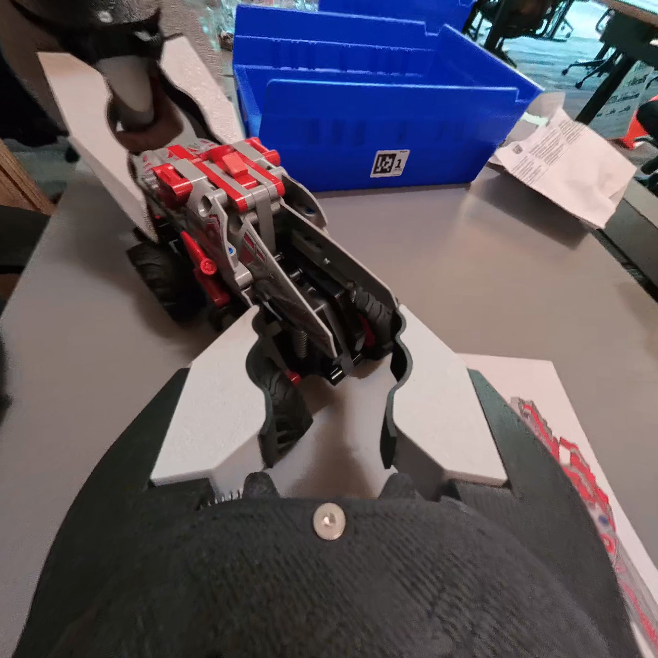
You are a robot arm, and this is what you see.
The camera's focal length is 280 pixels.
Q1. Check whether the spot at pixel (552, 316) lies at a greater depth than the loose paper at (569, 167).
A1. no

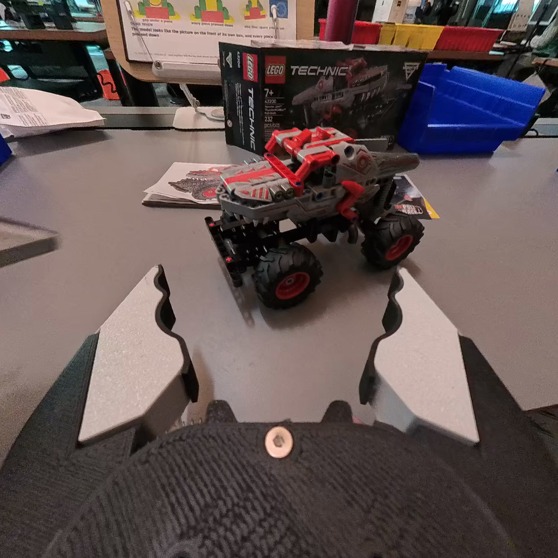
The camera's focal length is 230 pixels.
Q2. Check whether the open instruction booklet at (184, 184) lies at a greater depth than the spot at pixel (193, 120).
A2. no

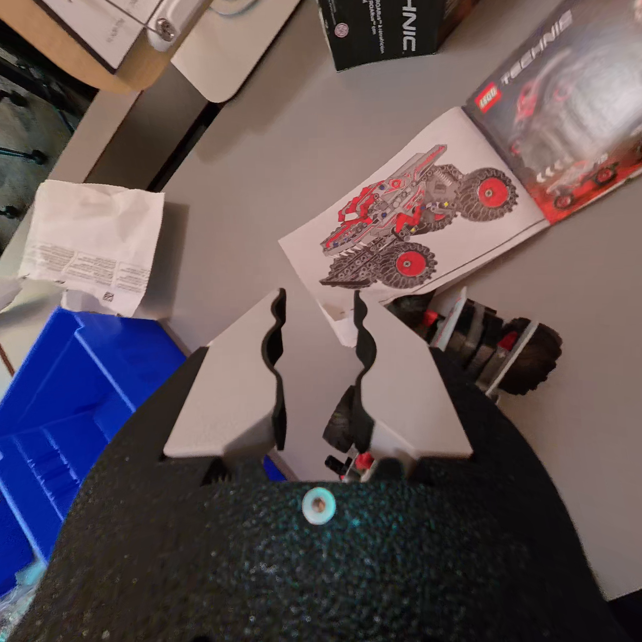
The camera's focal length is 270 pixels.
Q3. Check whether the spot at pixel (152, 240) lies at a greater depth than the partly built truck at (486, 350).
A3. yes

